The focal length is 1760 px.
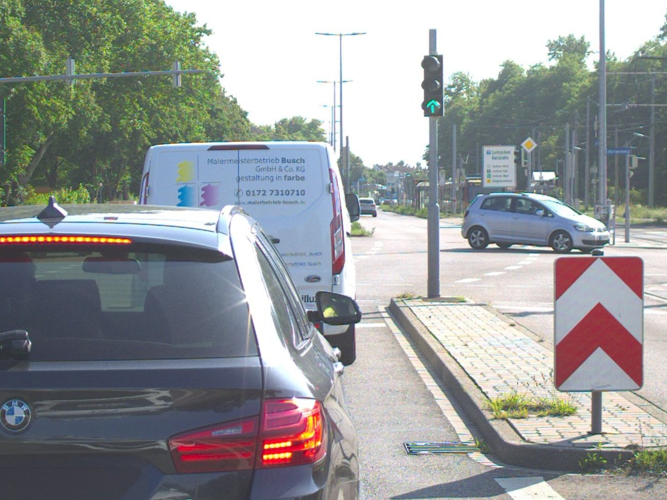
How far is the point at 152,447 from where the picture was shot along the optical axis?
4.54 metres

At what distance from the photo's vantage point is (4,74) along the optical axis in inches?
2329

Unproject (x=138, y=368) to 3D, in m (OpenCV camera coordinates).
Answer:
(-0.51, 0.31, 4.63)

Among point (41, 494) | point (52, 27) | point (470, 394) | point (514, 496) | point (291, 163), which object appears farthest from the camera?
point (52, 27)

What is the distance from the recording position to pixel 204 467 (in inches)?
181

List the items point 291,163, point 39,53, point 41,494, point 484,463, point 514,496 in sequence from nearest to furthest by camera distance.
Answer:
point 41,494, point 514,496, point 484,463, point 291,163, point 39,53

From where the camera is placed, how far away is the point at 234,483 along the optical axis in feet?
15.2

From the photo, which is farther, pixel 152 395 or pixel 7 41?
pixel 7 41

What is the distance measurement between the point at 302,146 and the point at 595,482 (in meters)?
6.03

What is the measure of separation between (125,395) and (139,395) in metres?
0.04

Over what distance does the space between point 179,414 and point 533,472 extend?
17.5ft

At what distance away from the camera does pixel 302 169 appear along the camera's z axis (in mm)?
14793

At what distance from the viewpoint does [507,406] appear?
37.1ft

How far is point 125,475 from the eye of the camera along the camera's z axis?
459 cm

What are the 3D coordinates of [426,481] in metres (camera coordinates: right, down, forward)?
(0.52, 1.29, 9.90)

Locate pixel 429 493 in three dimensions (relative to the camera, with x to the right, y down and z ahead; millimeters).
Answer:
(488, 1228, 8954)

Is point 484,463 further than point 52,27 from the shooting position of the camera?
No

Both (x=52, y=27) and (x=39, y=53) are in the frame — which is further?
(x=52, y=27)

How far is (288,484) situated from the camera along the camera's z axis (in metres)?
4.62

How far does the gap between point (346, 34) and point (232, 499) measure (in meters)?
74.0

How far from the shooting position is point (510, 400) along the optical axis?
39.1 feet

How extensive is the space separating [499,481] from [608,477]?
66 cm

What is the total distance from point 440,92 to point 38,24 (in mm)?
38659
